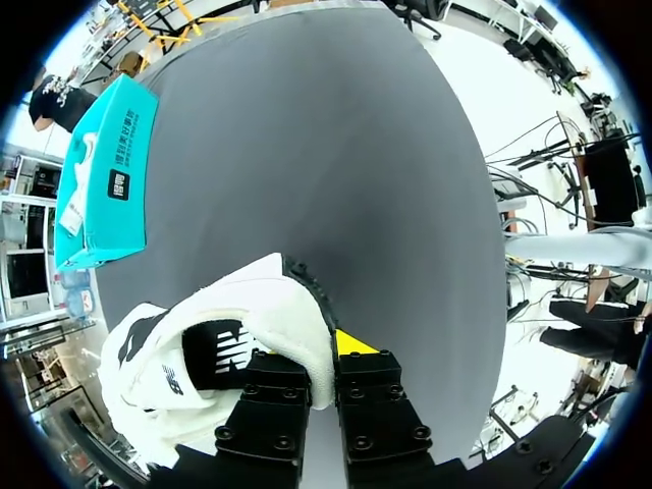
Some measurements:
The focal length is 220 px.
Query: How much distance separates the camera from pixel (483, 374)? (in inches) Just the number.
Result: 11.8
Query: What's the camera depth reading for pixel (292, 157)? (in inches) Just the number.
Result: 12.3
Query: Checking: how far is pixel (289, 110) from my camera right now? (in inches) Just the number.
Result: 12.3
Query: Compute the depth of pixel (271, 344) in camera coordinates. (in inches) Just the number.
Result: 3.1
